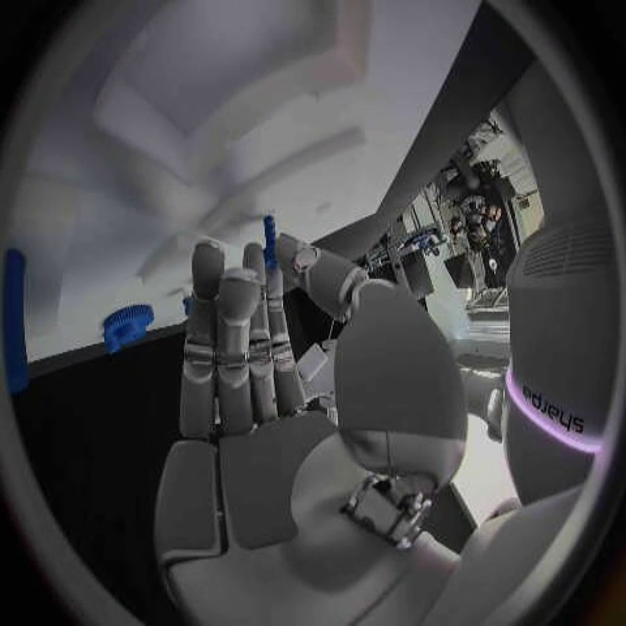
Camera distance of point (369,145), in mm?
91 millimetres

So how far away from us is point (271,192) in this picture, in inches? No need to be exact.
4 inches

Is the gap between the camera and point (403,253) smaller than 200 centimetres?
yes

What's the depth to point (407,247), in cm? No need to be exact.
119 centimetres

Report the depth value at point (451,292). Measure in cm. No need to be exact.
263 centimetres

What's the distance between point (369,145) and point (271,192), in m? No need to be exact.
0.07 metres

